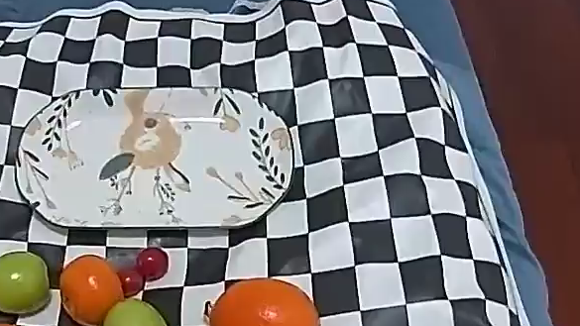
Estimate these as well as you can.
Is the plate located at x=170, y=155's pixel x-coordinate greater than half the image width? -> no
The plate located at x=170, y=155 sits toward which compass direction, west or east, if this photo was taken with the camera level and looking south? -> east
